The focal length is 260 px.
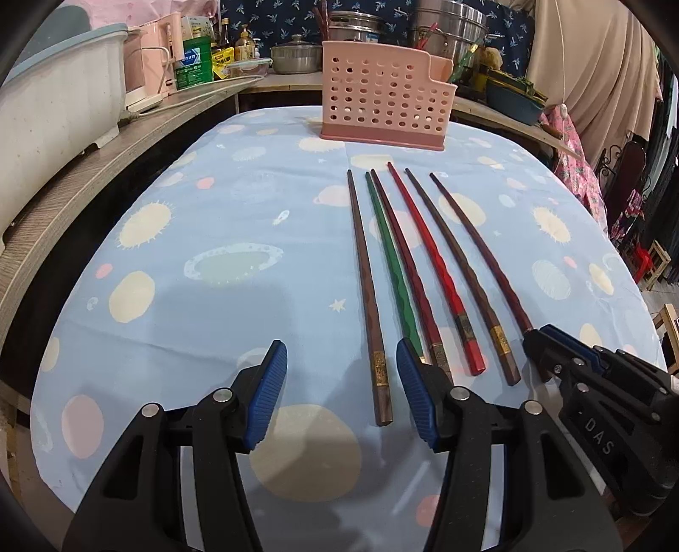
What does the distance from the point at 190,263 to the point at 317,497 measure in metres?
0.17

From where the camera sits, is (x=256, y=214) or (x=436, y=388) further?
(x=256, y=214)

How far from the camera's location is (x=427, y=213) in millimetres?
222

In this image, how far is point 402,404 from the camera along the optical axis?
119 mm

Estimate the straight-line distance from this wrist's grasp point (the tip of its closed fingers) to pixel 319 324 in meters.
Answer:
0.02

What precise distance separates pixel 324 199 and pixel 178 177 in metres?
0.19

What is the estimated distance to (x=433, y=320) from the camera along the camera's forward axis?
149mm

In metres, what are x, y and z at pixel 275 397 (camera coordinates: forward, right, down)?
(0.099, -0.027, 0.051)

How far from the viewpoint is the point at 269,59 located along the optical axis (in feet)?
1.93

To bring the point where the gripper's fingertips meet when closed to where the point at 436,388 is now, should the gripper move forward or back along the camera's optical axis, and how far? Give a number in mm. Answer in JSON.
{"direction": "back", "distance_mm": 50}

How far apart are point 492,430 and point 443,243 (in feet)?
0.52

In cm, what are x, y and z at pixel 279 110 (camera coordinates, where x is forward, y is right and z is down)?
(44.8, -12.6, -33.8)

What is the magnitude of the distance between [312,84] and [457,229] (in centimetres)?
55.5

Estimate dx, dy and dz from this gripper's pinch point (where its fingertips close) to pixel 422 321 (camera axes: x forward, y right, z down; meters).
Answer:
(0.021, 0.050, -0.007)

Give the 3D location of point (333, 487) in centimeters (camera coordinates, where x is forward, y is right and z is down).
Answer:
(9.1, -0.3, 9.8)

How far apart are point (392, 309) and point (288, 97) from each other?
64.0 centimetres

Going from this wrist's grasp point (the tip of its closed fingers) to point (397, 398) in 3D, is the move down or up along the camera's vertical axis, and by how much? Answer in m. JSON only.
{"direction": "down", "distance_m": 0.029}

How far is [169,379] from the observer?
117 millimetres

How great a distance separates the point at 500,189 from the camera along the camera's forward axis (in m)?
0.27

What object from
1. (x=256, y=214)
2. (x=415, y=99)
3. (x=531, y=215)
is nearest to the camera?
(x=256, y=214)

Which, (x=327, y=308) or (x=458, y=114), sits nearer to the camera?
(x=327, y=308)

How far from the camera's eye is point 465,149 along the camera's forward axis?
35.4 centimetres

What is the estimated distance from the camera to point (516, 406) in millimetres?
114

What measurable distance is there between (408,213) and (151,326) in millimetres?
220

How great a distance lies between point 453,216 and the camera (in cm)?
22.4

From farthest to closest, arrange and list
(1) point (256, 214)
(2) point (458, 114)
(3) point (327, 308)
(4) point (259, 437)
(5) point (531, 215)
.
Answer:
(2) point (458, 114)
(5) point (531, 215)
(1) point (256, 214)
(3) point (327, 308)
(4) point (259, 437)

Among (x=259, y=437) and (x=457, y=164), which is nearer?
(x=259, y=437)
